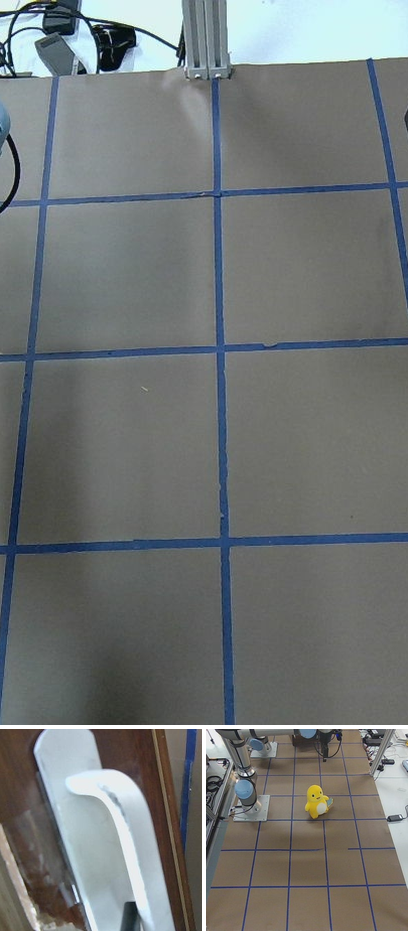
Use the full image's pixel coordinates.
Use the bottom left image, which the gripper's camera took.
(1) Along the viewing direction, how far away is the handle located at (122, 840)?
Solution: 13.3 centimetres.
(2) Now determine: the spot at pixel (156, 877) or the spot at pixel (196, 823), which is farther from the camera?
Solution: The spot at pixel (196, 823).
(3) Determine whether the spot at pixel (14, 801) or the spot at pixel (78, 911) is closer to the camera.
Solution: The spot at pixel (14, 801).
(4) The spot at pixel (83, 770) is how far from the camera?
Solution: 14.8 centimetres.
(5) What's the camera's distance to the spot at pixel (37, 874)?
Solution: 14.6 centimetres.
